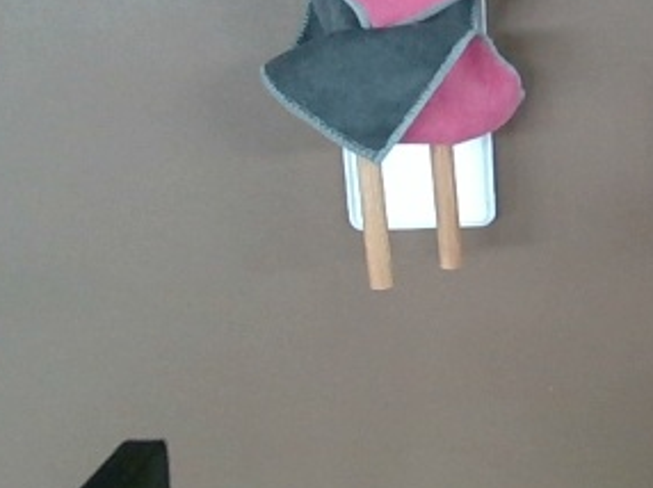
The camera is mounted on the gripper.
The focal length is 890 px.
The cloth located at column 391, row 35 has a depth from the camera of 47.3 centimeters.
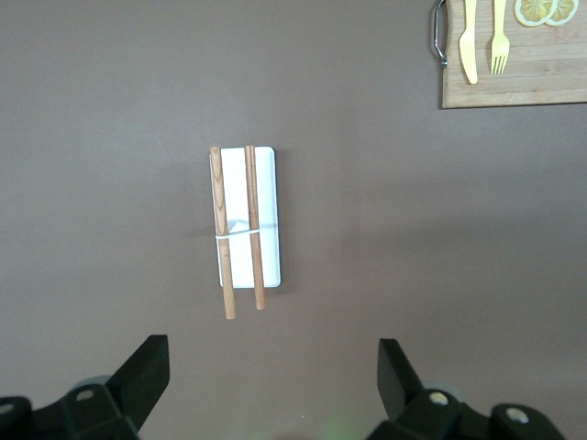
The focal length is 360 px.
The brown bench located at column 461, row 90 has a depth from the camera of 56.1 centimeters.
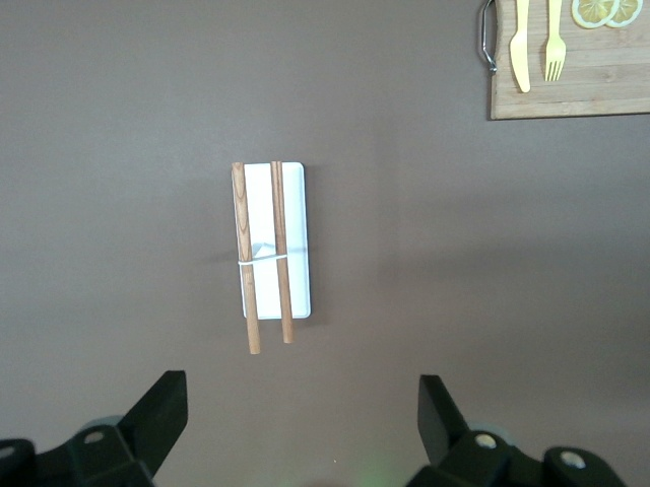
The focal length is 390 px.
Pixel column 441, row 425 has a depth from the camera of 11.8 centimeters.
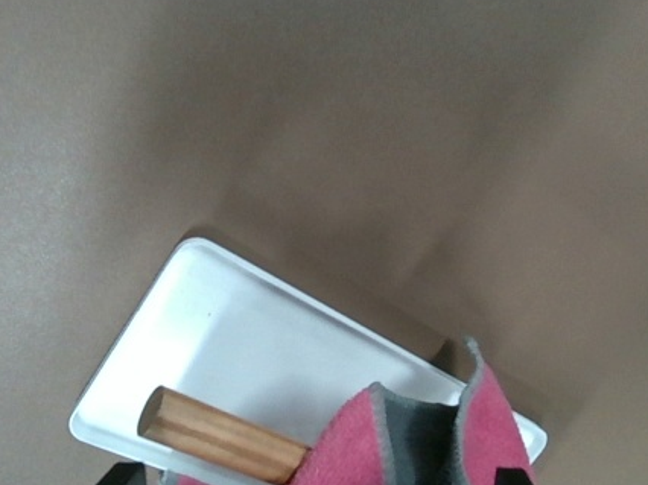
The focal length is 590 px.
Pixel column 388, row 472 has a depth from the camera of 17.6 centimeters.
